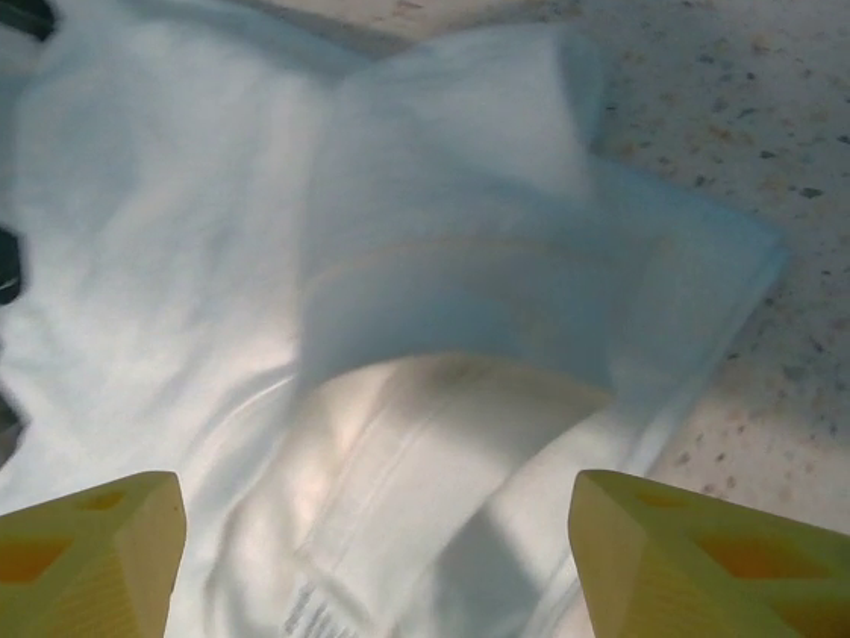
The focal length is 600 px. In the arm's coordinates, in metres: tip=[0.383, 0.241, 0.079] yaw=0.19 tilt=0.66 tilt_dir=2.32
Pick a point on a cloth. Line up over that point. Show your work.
Cloth: pixel (232, 353)
Where the gripper would land: (442, 453)
Gap right in the image ≈ -0.059 m
Gap up in the image ≈ 0.021 m
Image right, in the arm's axes = (cos(yaw), sin(yaw)) = (cos(0.19), sin(0.19)) = (0.982, 0.189)
Image up, in the arm's axes = (-sin(yaw), cos(yaw)) = (-0.189, 0.982)
Move = gap right × image right + gap up × image up = -0.059 × (0.982, 0.189) + 0.021 × (-0.189, 0.982) = (-0.062, 0.009) m
Goal = tip + move = (0.383, 0.241) + (-0.062, 0.009) = (0.321, 0.250) m
Length of the move = √((-0.062)² + 0.009²) = 0.063 m
Already lined up (within 0.02 m)? 0.063 ≥ 0.02, so no
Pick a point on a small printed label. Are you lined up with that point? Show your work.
Small printed label: pixel (315, 616)
Where the gripper would land: (442, 453)
Gap right in the image ≈ -0.036 m
Gap up in the image ≈ -0.045 m
Image right, in the arm's axes = (cos(yaw), sin(yaw)) = (cos(0.19), sin(0.19)) = (0.982, 0.189)
Image up, in the arm's axes = (-sin(yaw), cos(yaw)) = (-0.189, 0.982)
Move = gap right × image right + gap up × image up = -0.036 × (0.982, 0.189) + (-0.045) × (-0.189, 0.982) = (-0.027, -0.051) m
Goal = tip + move = (0.383, 0.241) + (-0.027, -0.051) = (0.356, 0.190) m
Length of the move = √((-0.027)² + (-0.051)²) = 0.058 m
Lined up (within 0.02 m)? 0.058 ≥ 0.02, so no
